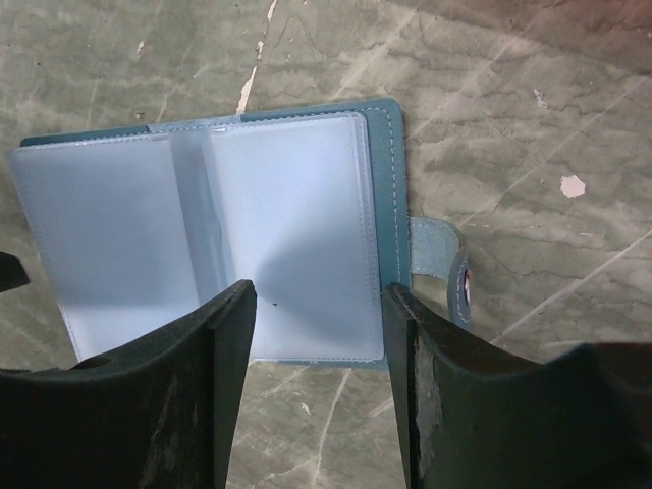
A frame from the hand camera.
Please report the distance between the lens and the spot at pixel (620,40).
114 millimetres
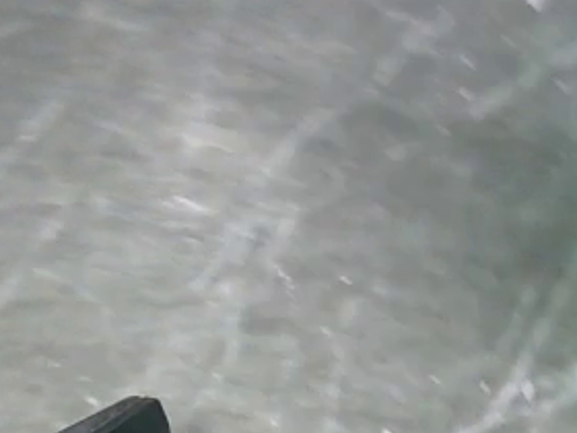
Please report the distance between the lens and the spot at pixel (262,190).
372 millimetres
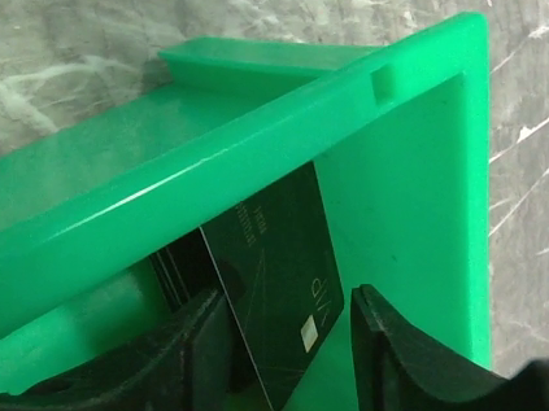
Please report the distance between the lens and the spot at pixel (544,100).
306 millimetres
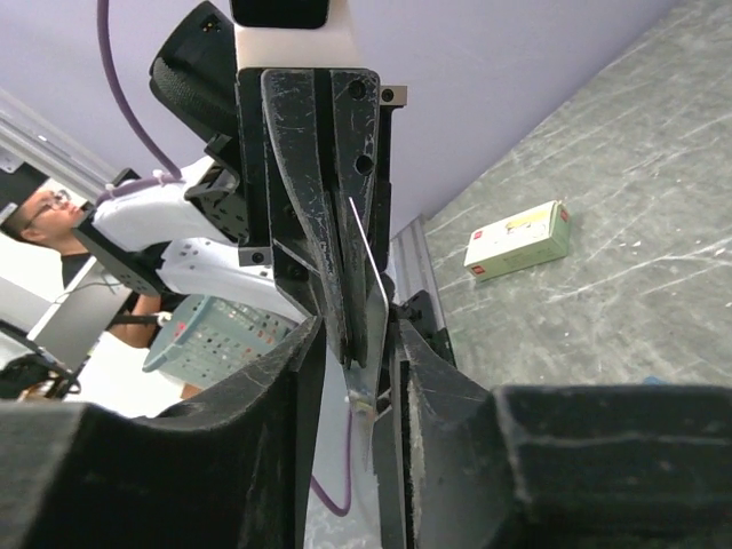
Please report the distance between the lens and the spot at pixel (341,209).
184 millimetres
